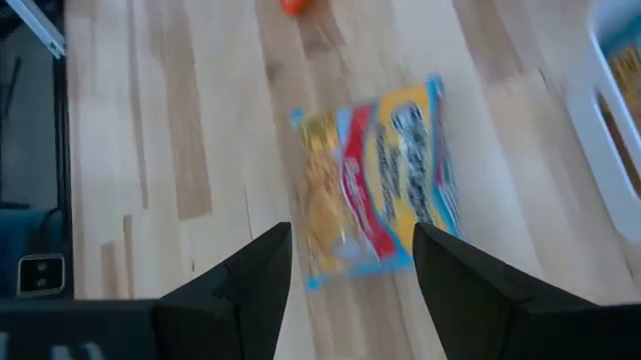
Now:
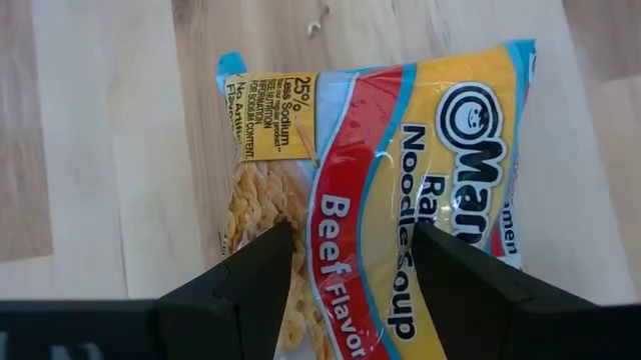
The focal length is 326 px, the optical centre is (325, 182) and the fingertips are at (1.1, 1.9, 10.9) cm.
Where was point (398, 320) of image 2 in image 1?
[387, 214]
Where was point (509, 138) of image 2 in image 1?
[428, 123]
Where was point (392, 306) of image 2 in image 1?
[384, 209]
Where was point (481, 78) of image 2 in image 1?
[411, 99]
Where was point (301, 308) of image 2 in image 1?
[345, 214]
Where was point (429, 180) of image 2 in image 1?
[392, 150]
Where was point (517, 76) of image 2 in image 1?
[429, 96]
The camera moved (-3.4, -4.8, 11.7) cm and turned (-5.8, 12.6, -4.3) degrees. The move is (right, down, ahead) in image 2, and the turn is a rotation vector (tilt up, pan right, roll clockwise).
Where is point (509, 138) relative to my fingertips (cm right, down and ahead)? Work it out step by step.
Match in image 1: (428, 123)
Lens distortion: small
Corrected for the turn = (428, 123) rotated by (5.8, -12.6, 4.3) degrees = (360, 97)
Shift in x = 360 − 509 = -149 px
Pixels from centre = 360 − 325 = 35 px
Depth = (focal length × move right − pixels from centre × move ahead) ÷ shift = (326 × (-3.4) − 35 × 11.7) ÷ (-149) = (-1108.4 − 409.5) ÷ (-149) = -1517.9 ÷ (-149) = 10.2 cm
Right of the camera = (x − centre x) × depth ÷ focal length = (509 − 325) × 10.2 ÷ 326 = 5.8 cm
Down from the camera = (y − centre y) × depth ÷ focal length = (138 − 182) × 10.2 ÷ 326 = -1.4 cm
From the fingertips = (right, down, depth) − fingertips = (5.8, -1.4, 10.2) − (1.1, 1.9, 10.9) = (4.7, -3.3, -0.7) cm
If I closed now, would that point be between the fingertips? no
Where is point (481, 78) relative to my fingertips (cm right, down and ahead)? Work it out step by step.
Match in image 1: (411, 99)
Lens distortion: small
Corrected for the turn = (411, 99) rotated by (5.8, -12.6, 4.3) degrees = (346, 70)
Shift in x = 346 − 481 = -135 px
Pixels from centre = 346 − 325 = 21 px
Depth = (focal length × move right − pixels from centre × move ahead) ÷ shift = (326 × (-3.4) − 21 × 11.7) ÷ (-135) = (-1108.4 − 245.7) ÷ (-135) = -1354.1 ÷ (-135) = 10.0 cm
Right of the camera = (x − centre x) × depth ÷ focal length = (481 − 325) × 10.0 ÷ 326 = 4.8 cm
Down from the camera = (y − centre y) × depth ÷ focal length = (78 − 182) × 10.0 ÷ 326 = -3.2 cm
From the fingertips = (right, down, depth) − fingertips = (4.8, -3.2, 10.0) − (1.1, 1.9, 10.9) = (3.7, -5.1, -0.9) cm
If I closed now, would that point be between the fingertips? no
